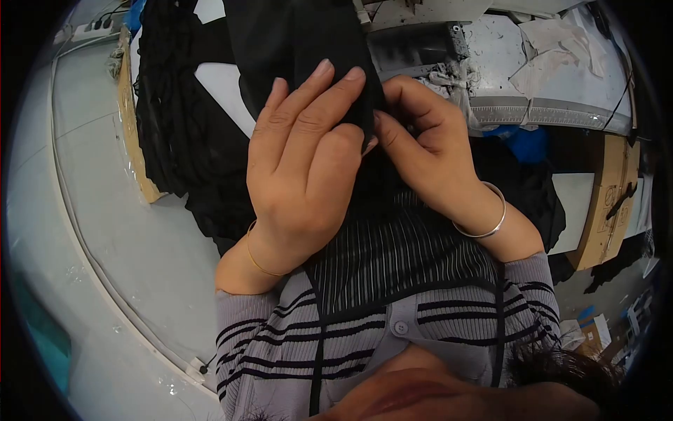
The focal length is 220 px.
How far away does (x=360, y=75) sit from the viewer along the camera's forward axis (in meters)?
0.118

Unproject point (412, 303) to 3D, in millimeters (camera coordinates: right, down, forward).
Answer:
(66, 85, 172)

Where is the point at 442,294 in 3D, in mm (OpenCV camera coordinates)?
(97, 81, 175)

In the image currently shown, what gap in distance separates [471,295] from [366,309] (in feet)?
0.335

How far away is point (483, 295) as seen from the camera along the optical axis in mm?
165

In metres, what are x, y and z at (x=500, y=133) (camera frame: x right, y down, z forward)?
(0.648, -0.303, 0.646)

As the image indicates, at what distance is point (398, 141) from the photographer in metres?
0.147

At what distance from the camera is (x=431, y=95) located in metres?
0.123

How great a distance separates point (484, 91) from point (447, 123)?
118 mm

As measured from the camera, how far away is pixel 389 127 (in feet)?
0.482

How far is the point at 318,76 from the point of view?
115mm

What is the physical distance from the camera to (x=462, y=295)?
16.8 cm

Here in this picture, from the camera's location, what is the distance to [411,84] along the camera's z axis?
12.3 centimetres

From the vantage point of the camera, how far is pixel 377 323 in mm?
167
